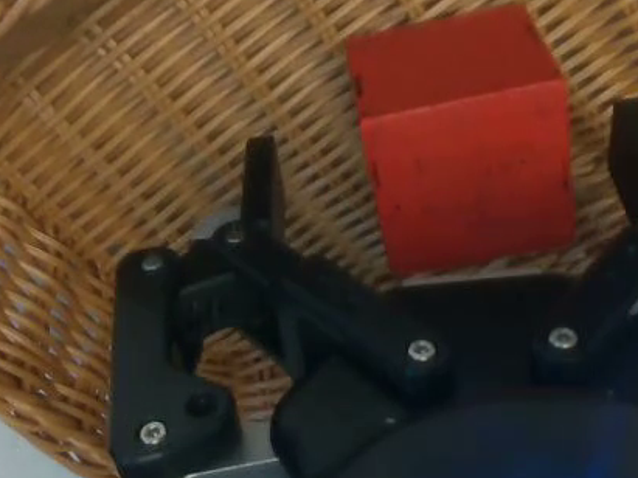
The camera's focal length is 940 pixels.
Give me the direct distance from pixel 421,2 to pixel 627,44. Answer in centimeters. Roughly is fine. 6 cm
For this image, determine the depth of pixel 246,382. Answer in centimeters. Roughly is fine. 33 cm
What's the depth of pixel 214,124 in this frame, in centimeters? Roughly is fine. 29 cm
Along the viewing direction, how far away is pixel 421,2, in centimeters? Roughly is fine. 27 cm
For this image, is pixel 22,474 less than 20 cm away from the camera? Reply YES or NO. NO
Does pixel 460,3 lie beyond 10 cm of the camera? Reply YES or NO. YES
